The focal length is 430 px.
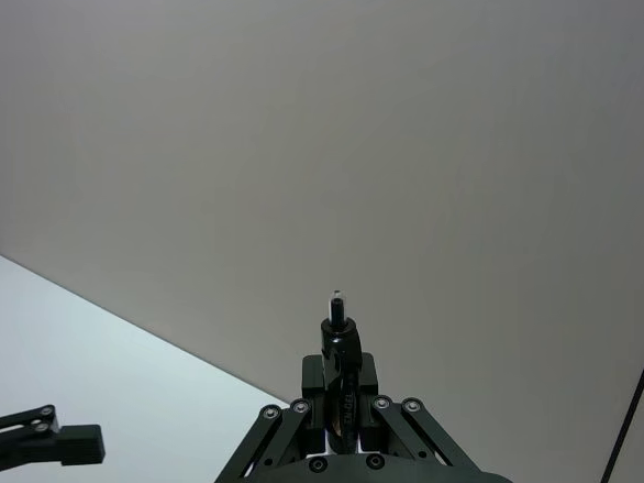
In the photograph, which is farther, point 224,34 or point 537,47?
point 224,34

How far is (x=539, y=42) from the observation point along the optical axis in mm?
286

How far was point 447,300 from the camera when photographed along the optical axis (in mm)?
370

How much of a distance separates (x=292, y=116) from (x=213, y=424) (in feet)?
1.093

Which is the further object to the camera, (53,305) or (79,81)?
(53,305)

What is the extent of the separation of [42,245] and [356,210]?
604mm

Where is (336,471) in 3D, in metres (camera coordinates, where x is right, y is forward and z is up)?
(0.003, 0.096, -0.051)

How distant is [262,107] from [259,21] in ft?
0.250

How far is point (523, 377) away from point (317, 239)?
0.218m

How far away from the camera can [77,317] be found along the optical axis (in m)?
0.634

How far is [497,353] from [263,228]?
0.838 feet

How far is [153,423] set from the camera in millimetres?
462

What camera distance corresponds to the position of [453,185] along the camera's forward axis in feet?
1.124

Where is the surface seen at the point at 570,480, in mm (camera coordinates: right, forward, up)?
(205, 353, -197)

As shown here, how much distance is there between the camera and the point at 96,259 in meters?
0.649

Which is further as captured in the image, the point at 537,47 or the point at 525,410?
the point at 525,410

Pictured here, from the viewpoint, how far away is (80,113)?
1.889 feet

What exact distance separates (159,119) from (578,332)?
46.9 centimetres

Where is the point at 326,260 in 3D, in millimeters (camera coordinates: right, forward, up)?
(5, 427, -18)

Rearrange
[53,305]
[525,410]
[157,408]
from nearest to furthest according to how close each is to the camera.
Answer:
[525,410]
[157,408]
[53,305]

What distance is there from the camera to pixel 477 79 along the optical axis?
31.3 cm

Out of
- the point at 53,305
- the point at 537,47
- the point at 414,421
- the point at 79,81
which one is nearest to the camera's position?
the point at 414,421

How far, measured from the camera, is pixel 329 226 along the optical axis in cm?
41.5
